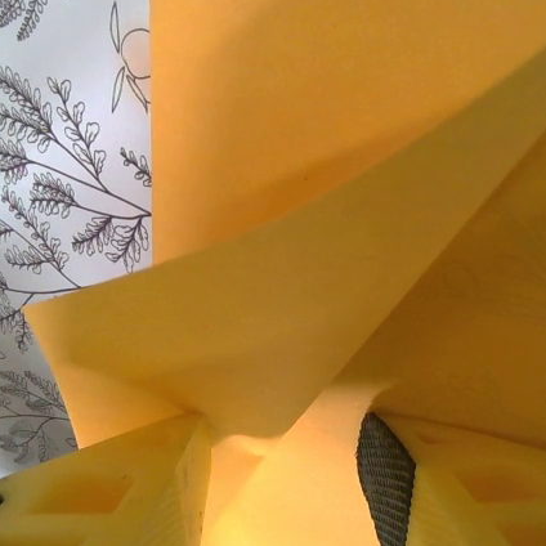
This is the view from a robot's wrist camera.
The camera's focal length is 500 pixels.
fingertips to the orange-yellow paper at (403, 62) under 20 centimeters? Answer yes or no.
Yes
